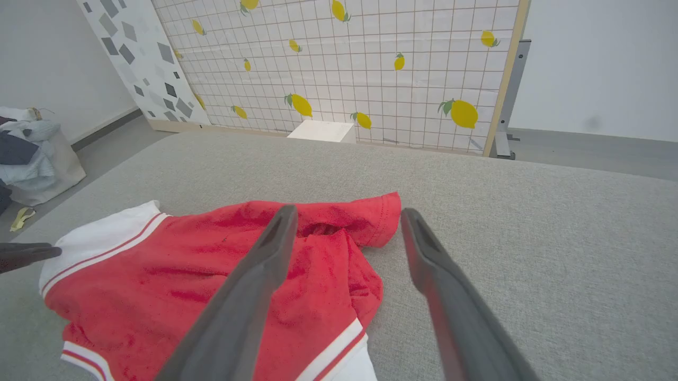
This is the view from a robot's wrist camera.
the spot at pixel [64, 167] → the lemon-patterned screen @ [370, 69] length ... 1.551 m
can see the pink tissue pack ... no
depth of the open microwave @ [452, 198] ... not visible
